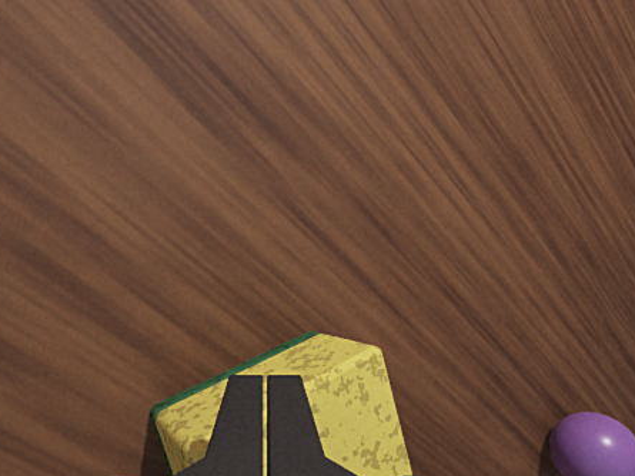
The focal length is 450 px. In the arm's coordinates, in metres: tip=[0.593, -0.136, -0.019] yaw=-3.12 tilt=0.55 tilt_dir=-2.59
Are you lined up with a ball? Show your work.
Ball: at (595, 453)
Spot straight below the gripper: (188, 362)
Gap right in the image: about 0.193 m
Gap up in the image: about -0.059 m
Image right, in the arm's axes = (cos(yaw), sin(yaw)) = (cos(-3.12), sin(-3.12)) = (-1.000, -0.022)
Image up, in the arm's axes = (-sin(yaw), cos(yaw)) = (0.022, -1.000)
Move = gap right * image right + gap up * image up = 0.193 * (-1.000, -0.022) + (-0.059) * (0.022, -1.000) = (-0.194, 0.055) m
New position = tip + move = (0.593, -0.136) + (-0.194, 0.055) = (0.399, -0.081) m
Distance to move = sqrt((-0.194)^2 + 0.055^2) = 0.202 m
Lined up (within 0.02 m)? 0.202 >= 0.02, so no
